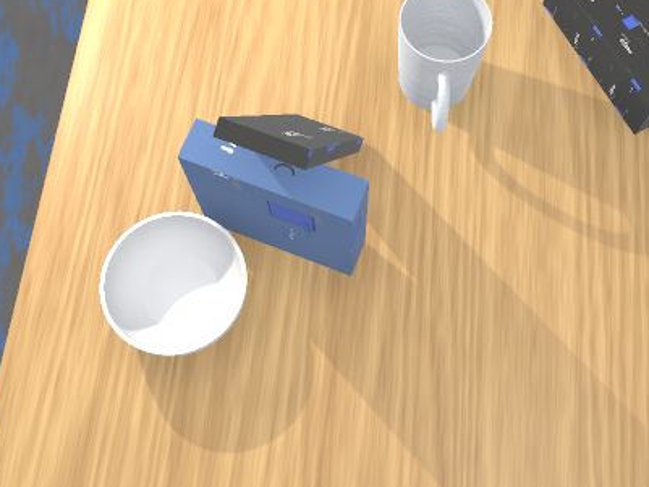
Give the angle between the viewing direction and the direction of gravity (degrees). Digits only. 17
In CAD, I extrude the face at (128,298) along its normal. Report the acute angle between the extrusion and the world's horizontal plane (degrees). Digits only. 52
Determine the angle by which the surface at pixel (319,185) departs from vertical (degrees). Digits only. 90
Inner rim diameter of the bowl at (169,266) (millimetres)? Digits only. 112
